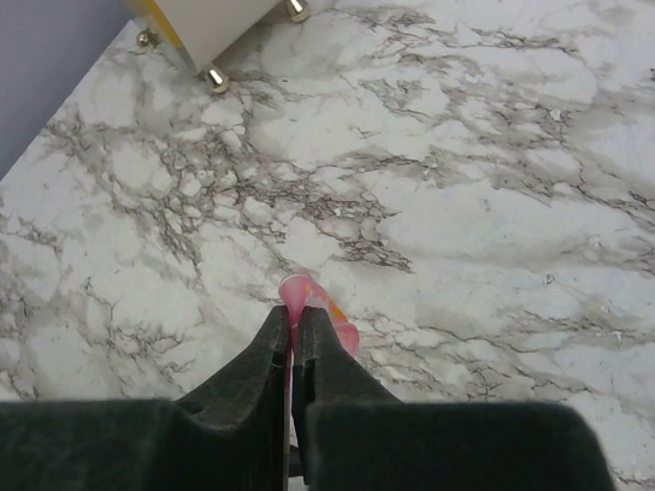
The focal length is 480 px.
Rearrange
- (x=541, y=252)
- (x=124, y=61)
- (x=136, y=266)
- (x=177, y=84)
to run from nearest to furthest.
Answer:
1. (x=541, y=252)
2. (x=136, y=266)
3. (x=177, y=84)
4. (x=124, y=61)

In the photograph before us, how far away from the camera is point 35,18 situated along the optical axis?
61.8 centimetres

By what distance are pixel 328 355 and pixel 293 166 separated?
0.389 meters

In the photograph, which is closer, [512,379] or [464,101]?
[512,379]

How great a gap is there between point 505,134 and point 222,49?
308mm

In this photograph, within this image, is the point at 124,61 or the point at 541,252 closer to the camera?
the point at 541,252

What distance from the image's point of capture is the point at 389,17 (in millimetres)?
520

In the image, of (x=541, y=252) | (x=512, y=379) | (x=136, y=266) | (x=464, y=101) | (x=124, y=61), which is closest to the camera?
(x=512, y=379)

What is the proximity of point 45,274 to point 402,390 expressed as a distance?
415 mm

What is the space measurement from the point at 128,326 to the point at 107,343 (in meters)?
0.026

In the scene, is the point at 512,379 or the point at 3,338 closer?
the point at 512,379

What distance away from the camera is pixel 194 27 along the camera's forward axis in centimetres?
45.0

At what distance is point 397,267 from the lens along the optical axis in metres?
0.396

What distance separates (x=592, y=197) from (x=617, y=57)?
0.142 meters

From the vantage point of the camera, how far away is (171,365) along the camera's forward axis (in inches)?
16.64

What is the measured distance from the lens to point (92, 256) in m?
0.509

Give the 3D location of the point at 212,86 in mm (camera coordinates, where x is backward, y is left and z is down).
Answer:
(-541, 131, -182)

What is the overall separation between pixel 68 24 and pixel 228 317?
51.1cm

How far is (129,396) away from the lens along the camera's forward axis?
423mm

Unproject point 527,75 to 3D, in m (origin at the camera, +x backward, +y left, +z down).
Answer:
(-0.436, -0.183, -0.155)

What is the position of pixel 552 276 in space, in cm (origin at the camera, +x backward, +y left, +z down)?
(-35.5, -16.8, 2.3)

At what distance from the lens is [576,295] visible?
0.344 m

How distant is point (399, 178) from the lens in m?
0.431
